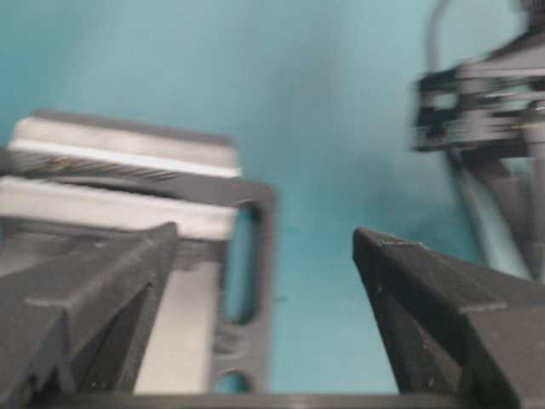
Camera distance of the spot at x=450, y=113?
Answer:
It's 10.4 inches away.
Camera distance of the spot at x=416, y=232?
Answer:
It's 13.3 inches away.
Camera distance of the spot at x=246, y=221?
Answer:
It's 12.4 inches away.
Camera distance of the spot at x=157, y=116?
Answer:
It's 13.2 inches away.
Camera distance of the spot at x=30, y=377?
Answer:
It's 3.4 inches away.
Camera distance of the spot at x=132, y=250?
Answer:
It's 5.4 inches away.
